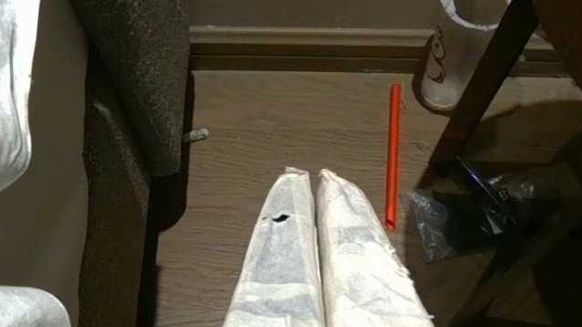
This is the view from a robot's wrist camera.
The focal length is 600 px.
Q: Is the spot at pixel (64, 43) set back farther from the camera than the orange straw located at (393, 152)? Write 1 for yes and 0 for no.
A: 0
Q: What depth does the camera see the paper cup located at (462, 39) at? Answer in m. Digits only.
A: 0.736
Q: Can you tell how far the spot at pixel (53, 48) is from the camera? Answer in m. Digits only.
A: 0.387
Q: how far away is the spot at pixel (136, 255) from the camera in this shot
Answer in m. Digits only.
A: 0.597
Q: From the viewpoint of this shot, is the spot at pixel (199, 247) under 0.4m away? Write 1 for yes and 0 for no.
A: 0
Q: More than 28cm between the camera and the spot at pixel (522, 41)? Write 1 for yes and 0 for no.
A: 1
